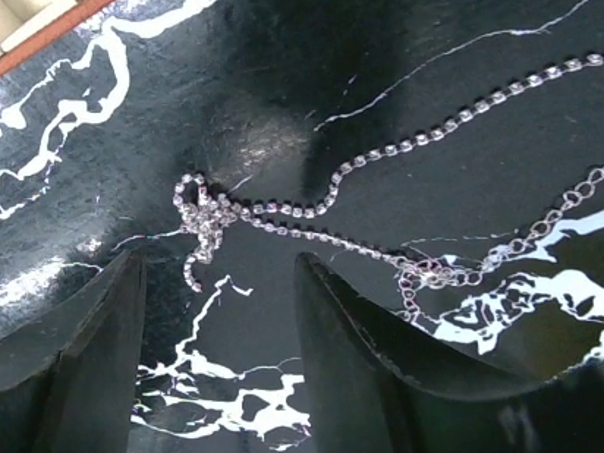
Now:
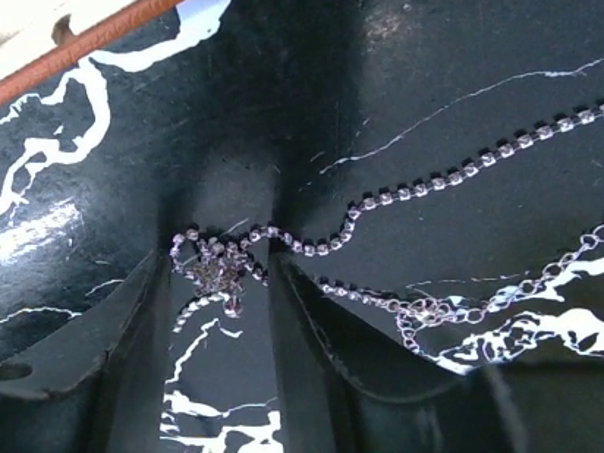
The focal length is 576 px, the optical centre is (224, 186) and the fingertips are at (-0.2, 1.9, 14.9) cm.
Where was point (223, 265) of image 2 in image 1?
[231, 221]
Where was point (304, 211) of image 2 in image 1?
[301, 168]
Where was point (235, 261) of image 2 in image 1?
[242, 217]
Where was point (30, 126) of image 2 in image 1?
[62, 89]
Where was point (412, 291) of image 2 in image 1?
[408, 248]
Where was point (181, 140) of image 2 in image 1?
[190, 100]
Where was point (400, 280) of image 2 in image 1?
[396, 238]
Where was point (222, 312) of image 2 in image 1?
[232, 269]
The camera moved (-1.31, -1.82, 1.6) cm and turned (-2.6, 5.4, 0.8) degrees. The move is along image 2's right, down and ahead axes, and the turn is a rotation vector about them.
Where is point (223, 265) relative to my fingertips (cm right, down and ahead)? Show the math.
Match in image 1: (231, 221)
Lens distortion: small
Corrected for the turn = (231, 221) rotated by (2.6, -5.4, -0.8) degrees = (177, 195)
Shift in y = 195 − 265 = -70 px
Pixels from centre = 195 − 186 = 9 px
Depth = (focal length × move down − pixels from centre × move ahead) ÷ shift = (576 × (-1.82) − 9 × 1.6) ÷ (-70) = (-1048.32 − 14.4) ÷ (-70) = -1062.72 ÷ (-70) = 15.2 cm
Right of the camera = (x − centre x) × depth ÷ focal length = (223 − 224) × 15.2 ÷ 576 = 0.0 cm
Down from the camera = (y − centre y) × depth ÷ focal length = (265 − 186) × 15.2 ÷ 576 = 2.1 cm
Offset = (right, down, depth) − fingertips = (0.0, 2.1, 15.2) − (-0.2, 1.9, 14.9) = (0.2, 0.2, 0.3) cm
Between the fingers? yes
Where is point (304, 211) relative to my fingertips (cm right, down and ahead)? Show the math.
Match in image 1: (301, 168)
Lens distortion: small
Corrected for the turn = (301, 168) rotated by (2.6, -5.4, -0.8) degrees = (246, 141)
Shift in y = 141 − 211 = -70 px
Pixels from centre = 141 − 186 = -45 px
Depth = (focal length × move down − pixels from centre × move ahead) ÷ shift = (576 × (-1.82) − (-45) × 1.6) ÷ (-70) = (-1048.32 − (-72)) ÷ (-70) = -976.32 ÷ (-70) = 13.9 cm
Right of the camera = (x − centre x) × depth ÷ focal length = (304 − 224) × 13.9 ÷ 576 = 1.9 cm
Down from the camera = (y − centre y) × depth ÷ focal length = (211 − 186) × 13.9 ÷ 576 = 0.6 cm
Offset = (right, down, depth) − fingertips = (1.9, 0.6, 13.9) − (-0.2, 1.9, 14.9) = (2.1, -1.3, -1.0) cm
Between the fingers? maybe
